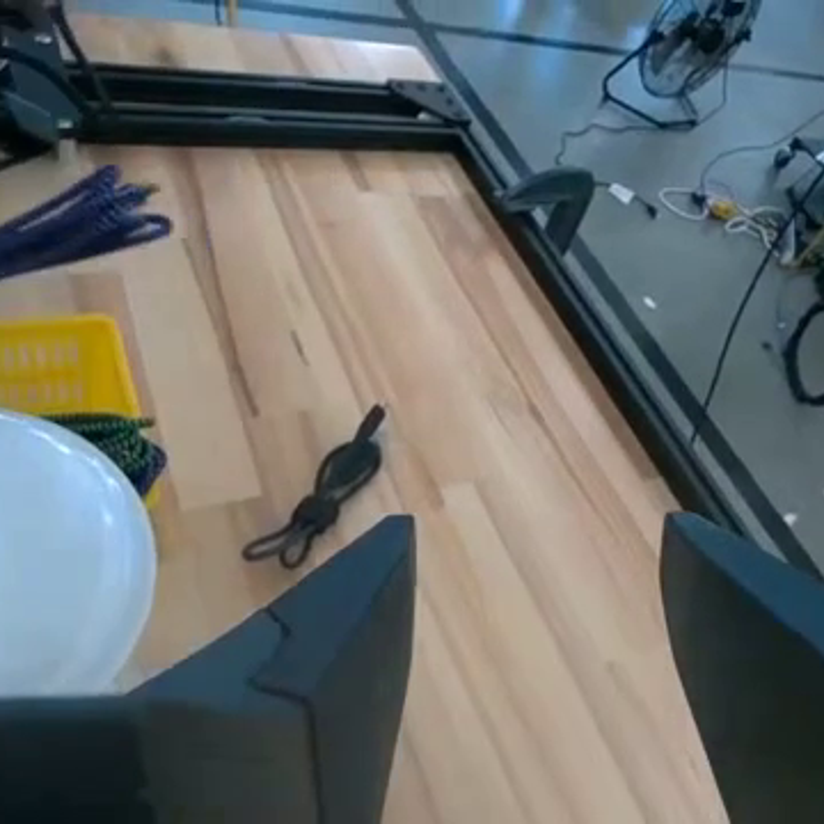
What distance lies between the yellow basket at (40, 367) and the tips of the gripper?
33.7 cm
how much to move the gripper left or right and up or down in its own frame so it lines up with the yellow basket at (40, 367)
left: 22.3 cm, down: 4.8 cm
